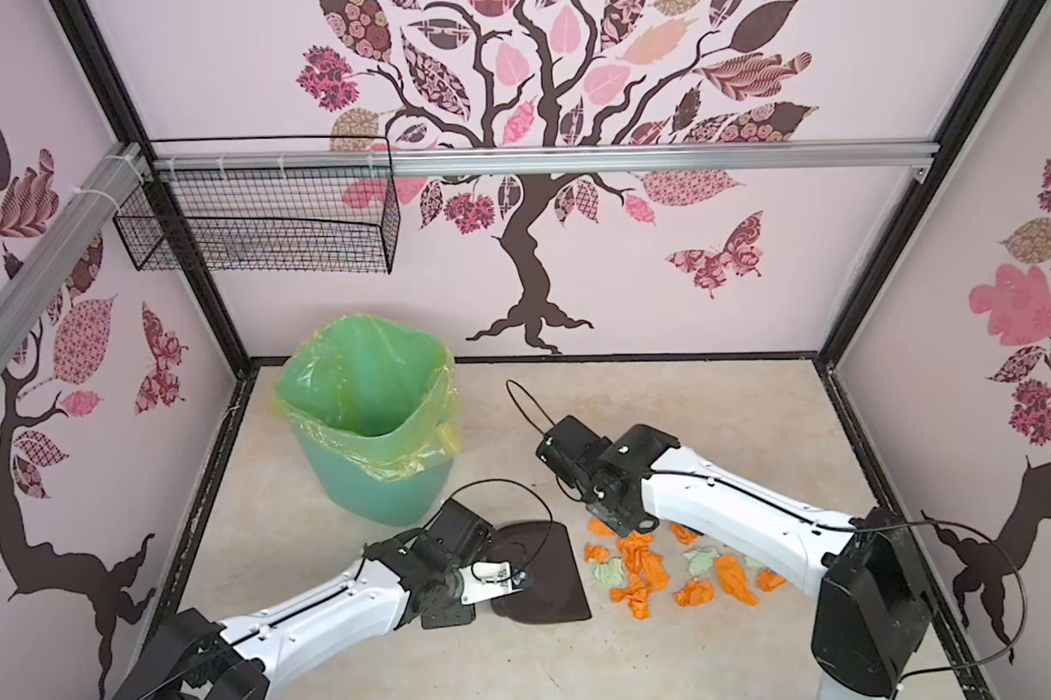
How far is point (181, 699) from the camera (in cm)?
46.9
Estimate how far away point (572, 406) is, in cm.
116.4
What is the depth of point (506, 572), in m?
0.79
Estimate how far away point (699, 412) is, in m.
1.18
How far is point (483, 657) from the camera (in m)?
0.88
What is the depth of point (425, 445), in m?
0.85
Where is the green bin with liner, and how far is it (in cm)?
(371, 404), 107.5 cm
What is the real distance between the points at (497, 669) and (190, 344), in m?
0.76
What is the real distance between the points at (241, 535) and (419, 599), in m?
0.50
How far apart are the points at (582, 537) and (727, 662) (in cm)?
27.0
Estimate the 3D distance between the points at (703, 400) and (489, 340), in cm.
43.0
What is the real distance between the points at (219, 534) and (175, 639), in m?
0.60
